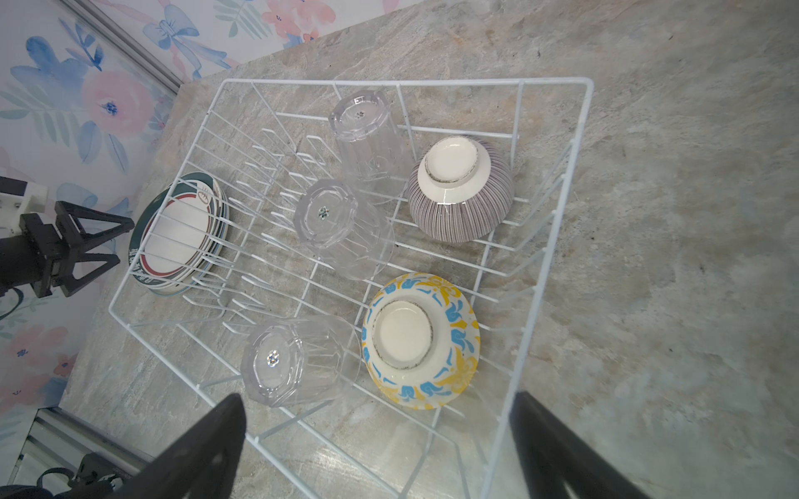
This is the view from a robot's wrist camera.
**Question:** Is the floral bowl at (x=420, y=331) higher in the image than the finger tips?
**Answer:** Yes.

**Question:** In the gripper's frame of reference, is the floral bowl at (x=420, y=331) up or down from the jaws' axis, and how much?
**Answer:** The gripper should go 7.2 cm down.

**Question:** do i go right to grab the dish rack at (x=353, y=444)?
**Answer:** No

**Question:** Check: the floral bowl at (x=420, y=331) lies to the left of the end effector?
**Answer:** No

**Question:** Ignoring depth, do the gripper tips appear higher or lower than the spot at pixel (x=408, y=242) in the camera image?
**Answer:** The gripper tips are lower in the camera image.

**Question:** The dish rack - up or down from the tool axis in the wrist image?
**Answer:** In the picture, down.

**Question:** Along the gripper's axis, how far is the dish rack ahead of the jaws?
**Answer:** 12.0 cm forward.

